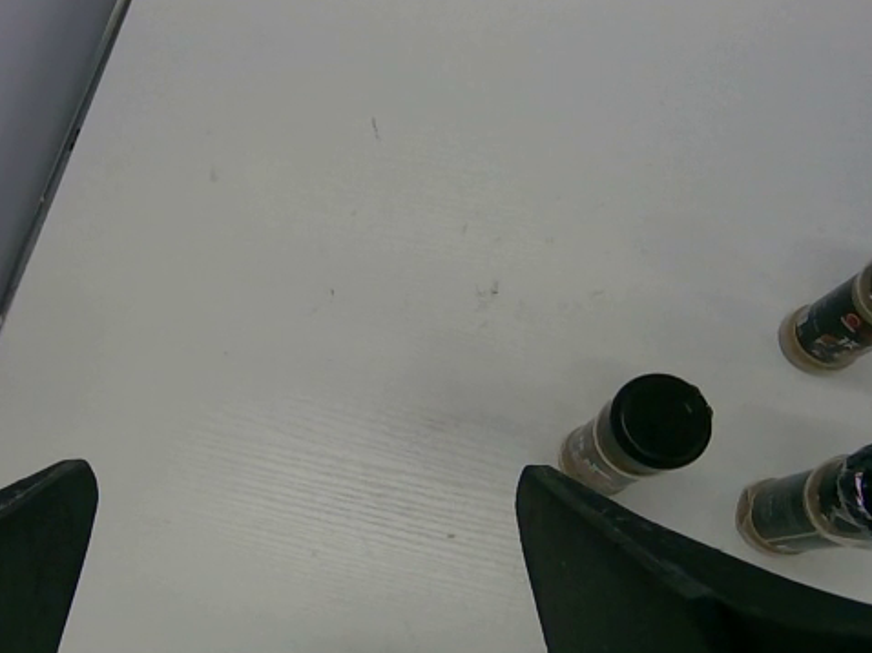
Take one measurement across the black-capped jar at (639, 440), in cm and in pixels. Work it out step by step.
True size ~ 3.4 cm
Endpoints: (608, 405), (665, 469)
Apparent size = sqrt((665 - 608)**2 + (469 - 405)**2) = 86 px
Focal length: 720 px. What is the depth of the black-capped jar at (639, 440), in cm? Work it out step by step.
Distance = focal length * true size / apparent size = 720 * 3.4 / 86 = 28.5 cm
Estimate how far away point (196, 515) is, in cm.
40.0
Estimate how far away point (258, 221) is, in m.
0.447
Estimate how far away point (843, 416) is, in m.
0.384
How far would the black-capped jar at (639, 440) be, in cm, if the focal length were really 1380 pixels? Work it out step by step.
Distance = focal length * true size / apparent size = 1380 * 3.4 / 86 = 54.6 cm
